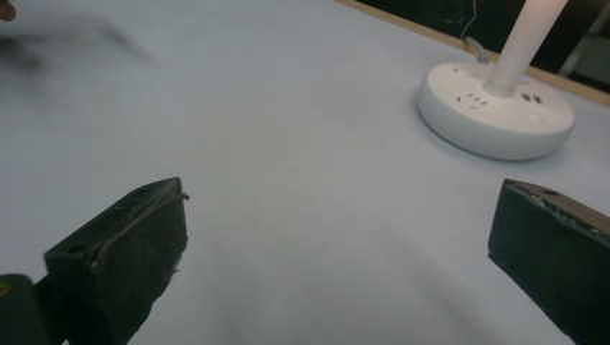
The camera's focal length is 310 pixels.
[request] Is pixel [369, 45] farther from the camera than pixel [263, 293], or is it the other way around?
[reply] Pixel [369, 45].
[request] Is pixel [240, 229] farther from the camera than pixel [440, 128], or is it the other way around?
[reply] Pixel [440, 128].
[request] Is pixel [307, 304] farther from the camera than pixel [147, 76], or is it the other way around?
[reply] Pixel [147, 76].
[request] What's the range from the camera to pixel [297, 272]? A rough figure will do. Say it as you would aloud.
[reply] Sixteen centimetres.
